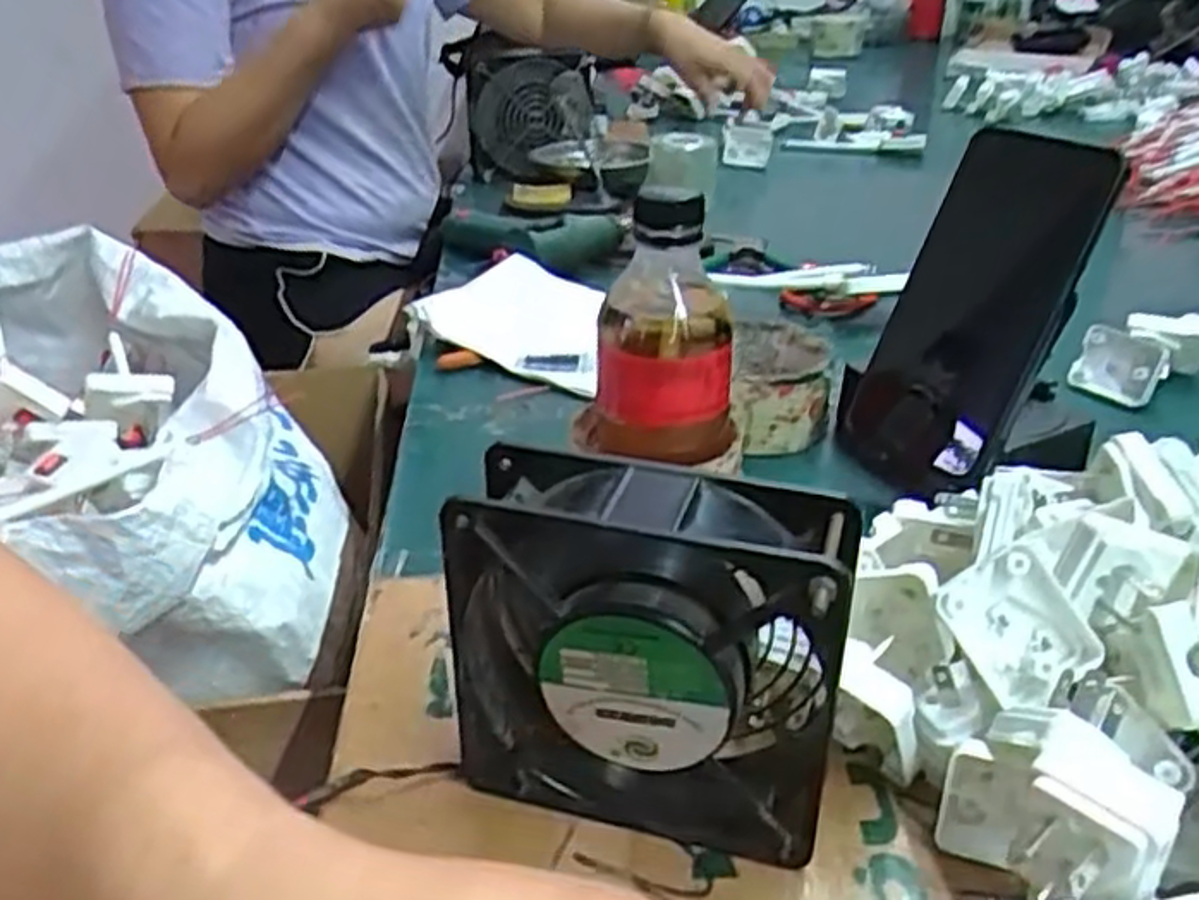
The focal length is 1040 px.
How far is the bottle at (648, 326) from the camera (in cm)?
45.8
